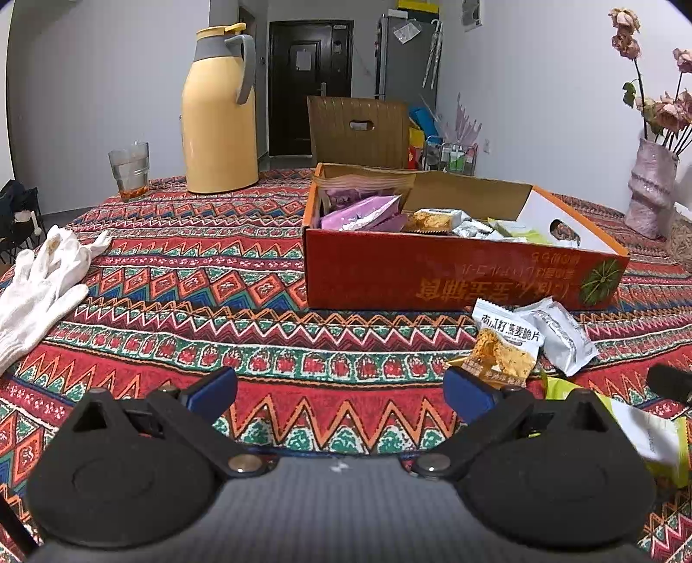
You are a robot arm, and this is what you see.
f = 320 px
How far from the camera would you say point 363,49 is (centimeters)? 363.4cm.
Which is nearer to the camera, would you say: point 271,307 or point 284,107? Point 271,307.
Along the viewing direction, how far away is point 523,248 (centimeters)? 22.3cm.
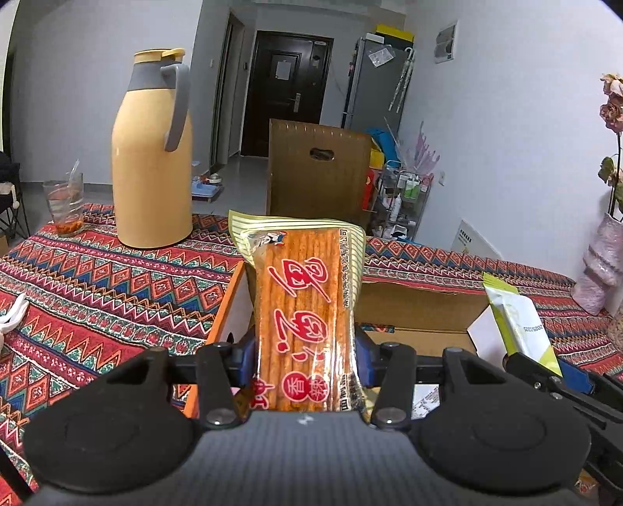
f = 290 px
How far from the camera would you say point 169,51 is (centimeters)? 29.1cm.
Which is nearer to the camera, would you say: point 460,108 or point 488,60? Point 488,60.
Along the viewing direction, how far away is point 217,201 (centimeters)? 262.1cm.
